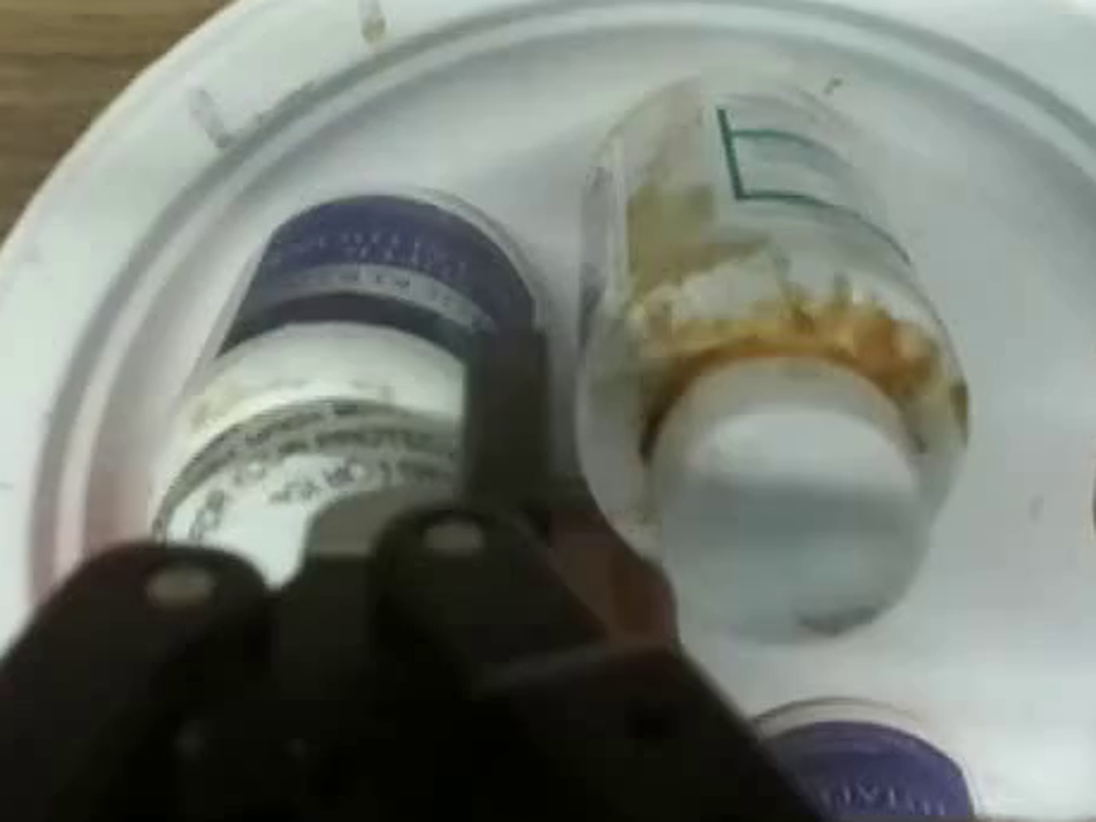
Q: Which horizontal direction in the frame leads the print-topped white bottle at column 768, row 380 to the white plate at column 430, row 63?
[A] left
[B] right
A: [A]
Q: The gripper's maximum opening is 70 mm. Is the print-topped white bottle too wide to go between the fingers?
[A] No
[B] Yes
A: [A]
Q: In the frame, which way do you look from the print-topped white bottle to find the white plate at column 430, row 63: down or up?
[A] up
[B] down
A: [A]
